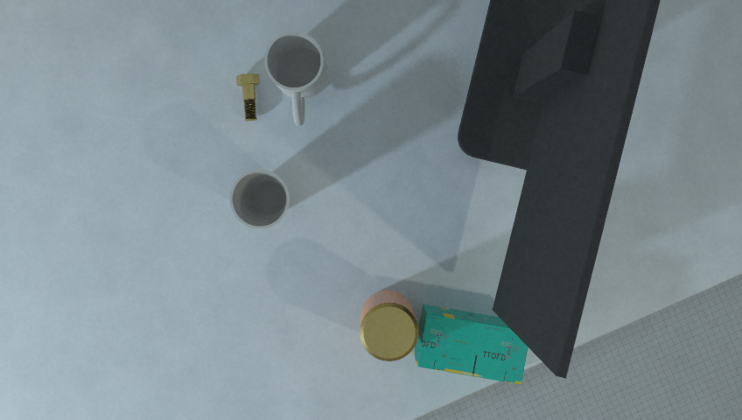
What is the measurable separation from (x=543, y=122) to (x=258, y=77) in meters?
0.350

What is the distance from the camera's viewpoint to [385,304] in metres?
0.971

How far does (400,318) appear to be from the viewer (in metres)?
0.968

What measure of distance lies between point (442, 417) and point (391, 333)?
34.26 inches

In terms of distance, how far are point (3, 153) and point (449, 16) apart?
0.581 meters

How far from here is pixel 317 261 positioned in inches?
42.86

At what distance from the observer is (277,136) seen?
1084 mm

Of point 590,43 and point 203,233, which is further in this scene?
point 203,233

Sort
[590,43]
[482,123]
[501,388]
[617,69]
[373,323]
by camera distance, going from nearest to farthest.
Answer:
[617,69] < [590,43] < [373,323] < [482,123] < [501,388]

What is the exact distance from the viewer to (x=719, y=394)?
5.840ft

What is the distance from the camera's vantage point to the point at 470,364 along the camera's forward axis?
101.3 cm

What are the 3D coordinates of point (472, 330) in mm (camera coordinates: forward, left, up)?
(1012, -118, -140)

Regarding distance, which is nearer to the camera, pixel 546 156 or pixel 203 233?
pixel 546 156

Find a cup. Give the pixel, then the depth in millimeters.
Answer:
(259, 199), 1082 millimeters

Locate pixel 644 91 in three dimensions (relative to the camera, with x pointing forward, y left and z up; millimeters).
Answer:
(1082, -340, 147)

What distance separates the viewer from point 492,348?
1.012m

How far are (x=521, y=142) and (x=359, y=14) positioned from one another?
25.5cm

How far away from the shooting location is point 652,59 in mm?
1081

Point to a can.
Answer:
(388, 325)
